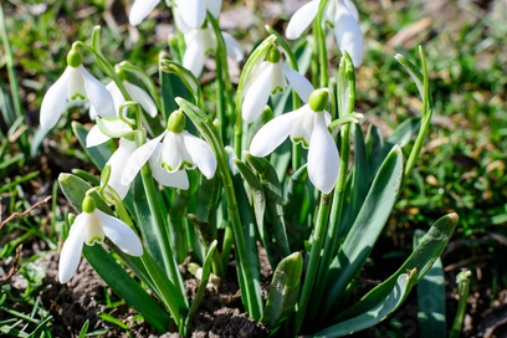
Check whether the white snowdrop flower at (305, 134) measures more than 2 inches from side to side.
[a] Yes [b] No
[b]
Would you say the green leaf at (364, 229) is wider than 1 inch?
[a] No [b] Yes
[a]
